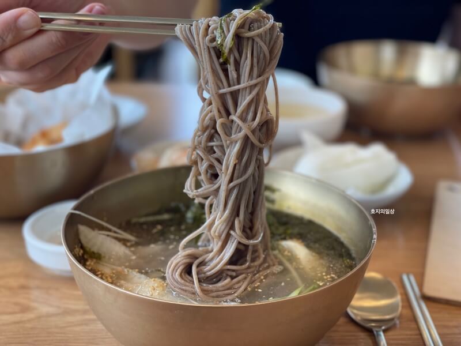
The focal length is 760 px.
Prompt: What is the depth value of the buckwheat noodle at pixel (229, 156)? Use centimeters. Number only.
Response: 48.1

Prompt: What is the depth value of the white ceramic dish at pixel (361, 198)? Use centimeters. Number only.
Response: 63.3

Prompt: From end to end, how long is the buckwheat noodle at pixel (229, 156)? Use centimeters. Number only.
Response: 18.4

